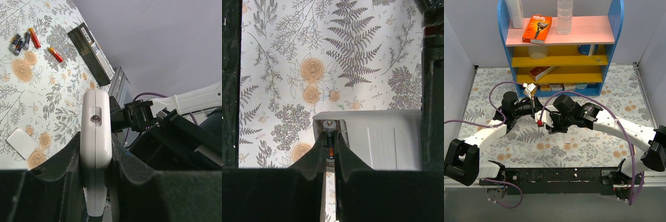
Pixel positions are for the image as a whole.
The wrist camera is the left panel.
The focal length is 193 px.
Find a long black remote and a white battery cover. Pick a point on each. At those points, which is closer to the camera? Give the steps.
Long black remote: pixel (90, 54), depth ≈ 55.5 cm
White battery cover: pixel (20, 143), depth ≈ 32.2 cm
Compare the depths: 32.2 < 55.5
Answer: white battery cover
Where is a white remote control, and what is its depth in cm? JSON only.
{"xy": [95, 122], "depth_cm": 10.4}
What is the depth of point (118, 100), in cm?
70.0
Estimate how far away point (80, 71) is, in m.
0.539
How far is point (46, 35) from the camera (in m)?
0.455
